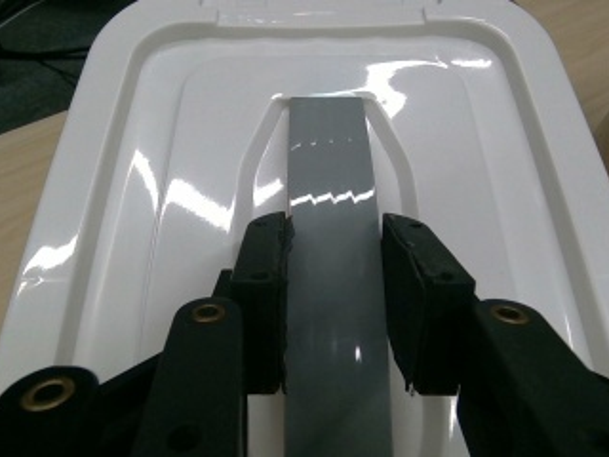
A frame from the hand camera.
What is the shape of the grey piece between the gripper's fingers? A long, flat rectangular strip
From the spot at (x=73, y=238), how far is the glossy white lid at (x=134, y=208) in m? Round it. around 0.02 m
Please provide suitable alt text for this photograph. A black two-fingered gripper is positioned around a grey strip on a glossy white plastic surface.
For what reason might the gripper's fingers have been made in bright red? The fingers are black, not red.
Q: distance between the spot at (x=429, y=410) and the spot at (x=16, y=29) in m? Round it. around 1.97 m
